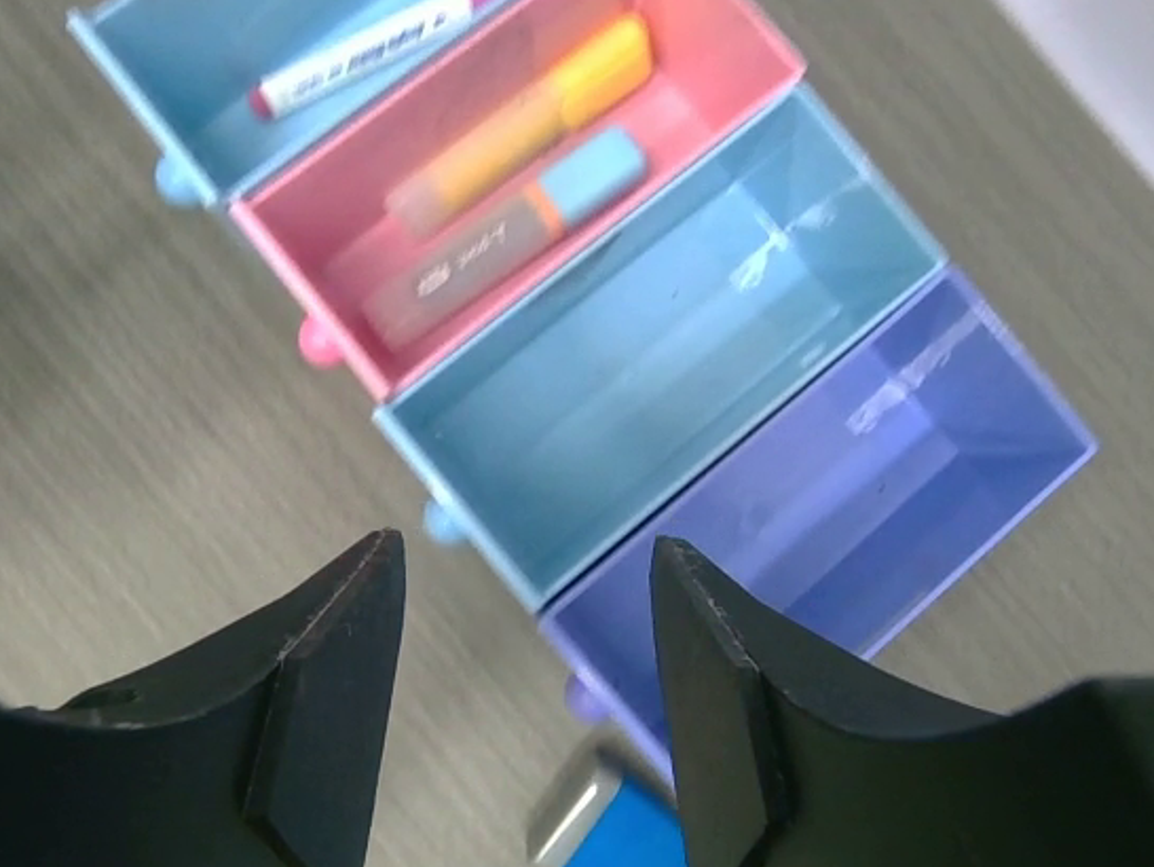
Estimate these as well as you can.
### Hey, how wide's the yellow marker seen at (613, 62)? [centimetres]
2.1 cm

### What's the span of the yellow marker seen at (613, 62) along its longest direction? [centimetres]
11.2 cm

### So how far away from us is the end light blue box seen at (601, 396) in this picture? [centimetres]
31.6 cm

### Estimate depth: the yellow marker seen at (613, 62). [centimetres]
30.1 cm

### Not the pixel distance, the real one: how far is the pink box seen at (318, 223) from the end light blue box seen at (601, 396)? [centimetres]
11.9 cm

